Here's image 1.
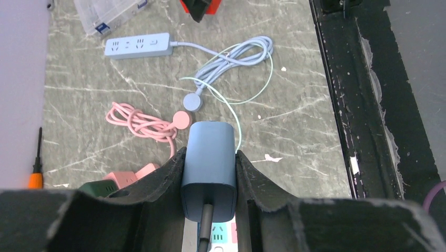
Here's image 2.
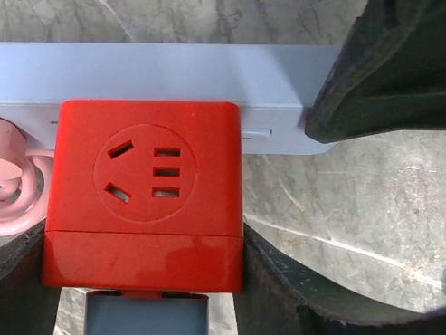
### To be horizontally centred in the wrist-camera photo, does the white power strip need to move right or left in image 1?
right

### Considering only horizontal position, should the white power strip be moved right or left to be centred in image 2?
right

